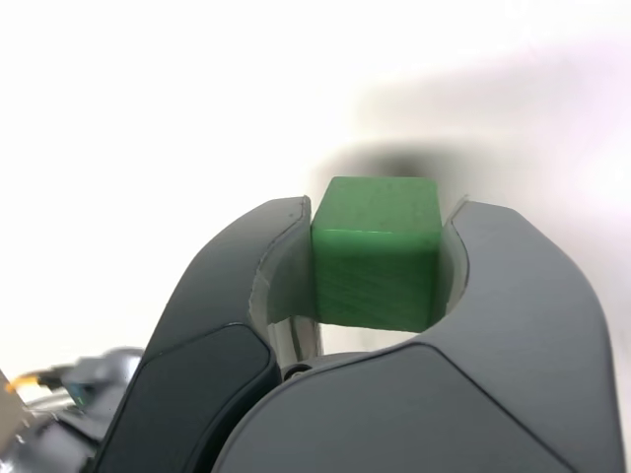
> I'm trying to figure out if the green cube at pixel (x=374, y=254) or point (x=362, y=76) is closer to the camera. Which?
The green cube at pixel (x=374, y=254)
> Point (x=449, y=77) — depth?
Roughly 22.6 cm
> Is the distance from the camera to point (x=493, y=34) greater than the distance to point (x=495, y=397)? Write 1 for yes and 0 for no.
1
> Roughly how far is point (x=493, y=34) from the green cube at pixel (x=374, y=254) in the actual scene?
Roughly 17.6 cm
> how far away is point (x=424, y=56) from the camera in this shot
Roughly 22.2 cm
